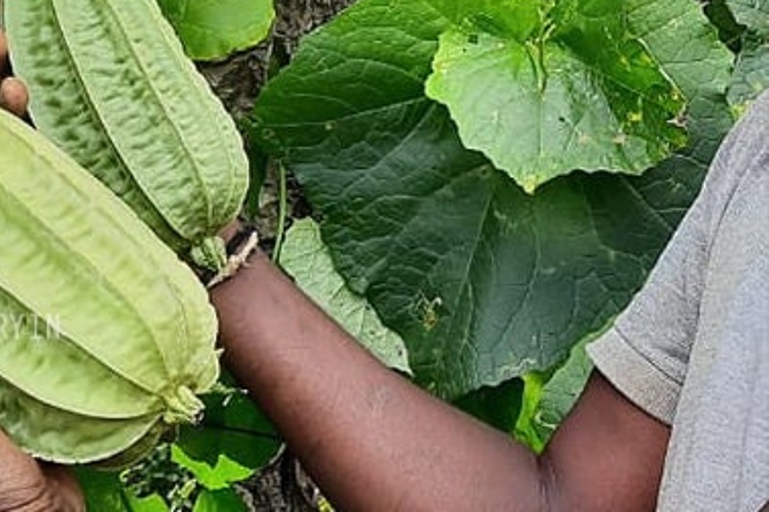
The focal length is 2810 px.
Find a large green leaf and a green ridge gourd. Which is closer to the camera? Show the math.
Large green leaf: pixel (459, 205), depth ~ 150.7 cm
Green ridge gourd: pixel (5, 262), depth ~ 114.4 cm
Depths: 114.4 < 150.7
Closer to the camera: green ridge gourd
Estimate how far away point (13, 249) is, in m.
1.148
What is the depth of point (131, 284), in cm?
114.7
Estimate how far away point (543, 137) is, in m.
1.429
